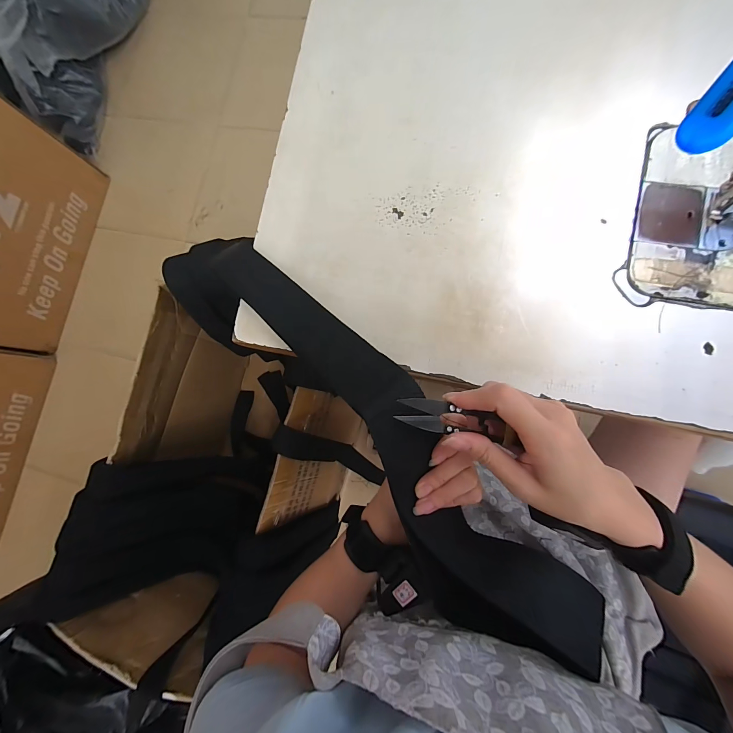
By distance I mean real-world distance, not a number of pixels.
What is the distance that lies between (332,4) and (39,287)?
1377 millimetres

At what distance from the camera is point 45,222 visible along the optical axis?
1111 mm

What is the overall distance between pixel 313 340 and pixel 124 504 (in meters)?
0.656

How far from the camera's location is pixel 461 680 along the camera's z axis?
0.682 ft

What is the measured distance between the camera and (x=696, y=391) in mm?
296

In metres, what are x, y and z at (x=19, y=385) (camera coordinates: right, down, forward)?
(-1.244, 0.067, 1.122)

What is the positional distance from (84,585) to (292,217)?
2.642ft

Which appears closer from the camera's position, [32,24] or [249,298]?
[249,298]

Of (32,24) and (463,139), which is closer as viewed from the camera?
(463,139)

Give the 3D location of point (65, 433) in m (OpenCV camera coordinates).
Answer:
(-1.240, 0.275, 1.289)

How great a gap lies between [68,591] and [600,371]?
37.44 inches

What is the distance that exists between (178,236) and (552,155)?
1.346m

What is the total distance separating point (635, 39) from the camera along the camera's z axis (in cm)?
32.6

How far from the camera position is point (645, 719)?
205mm

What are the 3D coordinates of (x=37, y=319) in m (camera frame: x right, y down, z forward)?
(-1.211, -0.174, 1.152)

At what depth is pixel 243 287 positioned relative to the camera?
14.11 inches

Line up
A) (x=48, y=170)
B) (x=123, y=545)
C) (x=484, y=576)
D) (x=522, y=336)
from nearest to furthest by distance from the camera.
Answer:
(x=484, y=576) < (x=522, y=336) < (x=123, y=545) < (x=48, y=170)

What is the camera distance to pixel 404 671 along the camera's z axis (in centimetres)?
20.5

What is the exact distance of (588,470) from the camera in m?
0.195

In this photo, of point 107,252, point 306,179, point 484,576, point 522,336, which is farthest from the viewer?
point 107,252

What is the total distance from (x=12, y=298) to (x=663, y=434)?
1.776 m

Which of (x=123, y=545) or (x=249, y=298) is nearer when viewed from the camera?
(x=249, y=298)

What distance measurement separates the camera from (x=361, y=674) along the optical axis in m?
0.186
